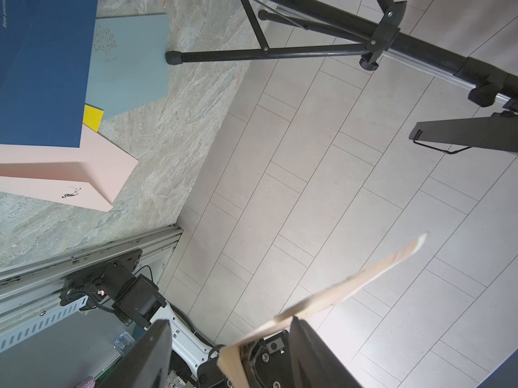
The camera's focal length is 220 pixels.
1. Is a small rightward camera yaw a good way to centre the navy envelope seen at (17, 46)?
No.
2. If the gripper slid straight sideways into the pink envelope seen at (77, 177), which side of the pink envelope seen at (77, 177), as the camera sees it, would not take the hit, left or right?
Left.
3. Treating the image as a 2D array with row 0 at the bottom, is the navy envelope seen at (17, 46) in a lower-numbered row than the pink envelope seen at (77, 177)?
No.
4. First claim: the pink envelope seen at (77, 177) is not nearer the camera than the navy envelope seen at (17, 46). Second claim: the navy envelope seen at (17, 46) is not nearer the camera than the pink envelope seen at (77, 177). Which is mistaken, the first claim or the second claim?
The second claim.
